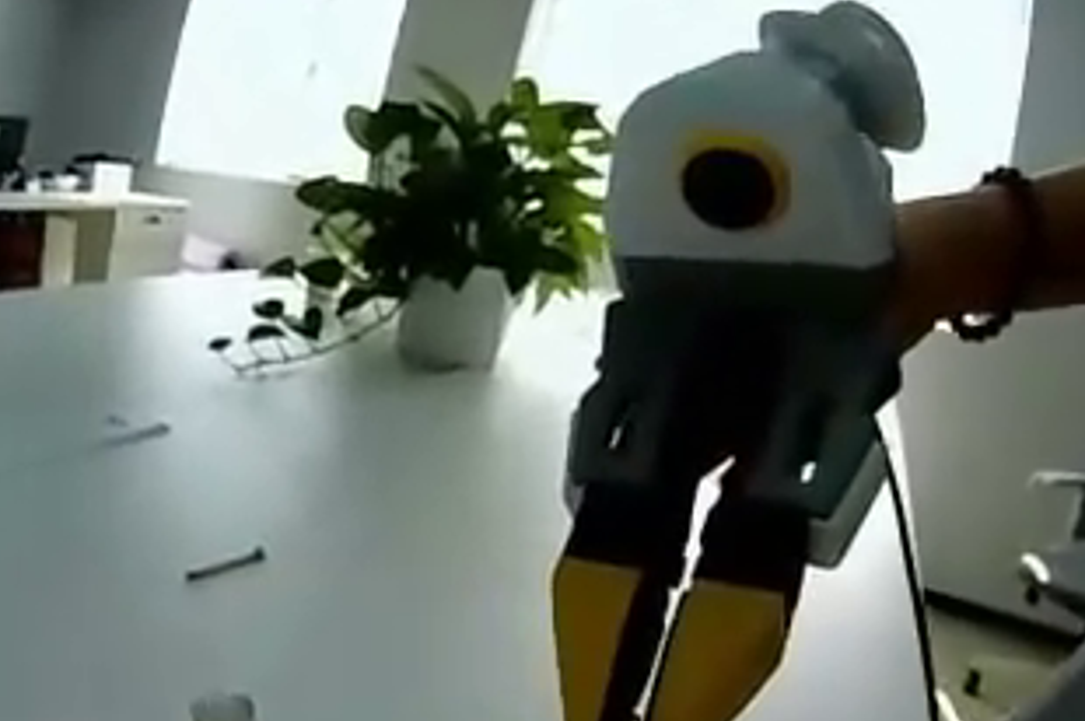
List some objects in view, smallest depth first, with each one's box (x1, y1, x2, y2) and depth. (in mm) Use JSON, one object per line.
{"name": "black bracelet", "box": [952, 164, 1046, 343], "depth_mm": 267}
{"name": "green potted plant", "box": [210, 70, 609, 368], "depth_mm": 792}

